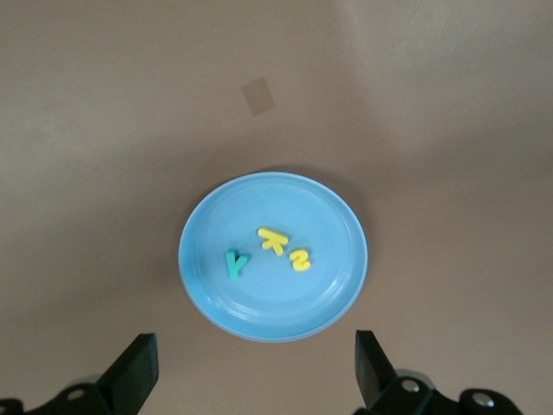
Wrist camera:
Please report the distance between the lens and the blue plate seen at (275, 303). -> 389mm
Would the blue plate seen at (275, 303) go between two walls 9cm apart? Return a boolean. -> false
